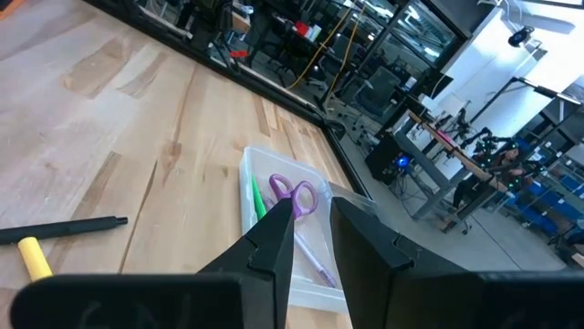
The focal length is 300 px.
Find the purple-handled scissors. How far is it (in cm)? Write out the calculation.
Position in the image: (276, 177)
Edges: (279, 174), (312, 212)
Span in pixels = √((312 - 279)² + (212 - 174)²) = 50 px
Actual span ≈ 7.1 cm
Depth = focal length · actual span / span in pixels = 300 · 7.1 / 50 = 42.6 cm
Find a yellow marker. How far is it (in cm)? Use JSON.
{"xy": [31, 251], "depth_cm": 18.6}
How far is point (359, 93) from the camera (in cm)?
395.6
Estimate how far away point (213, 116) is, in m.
0.492
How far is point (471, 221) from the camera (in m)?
3.948
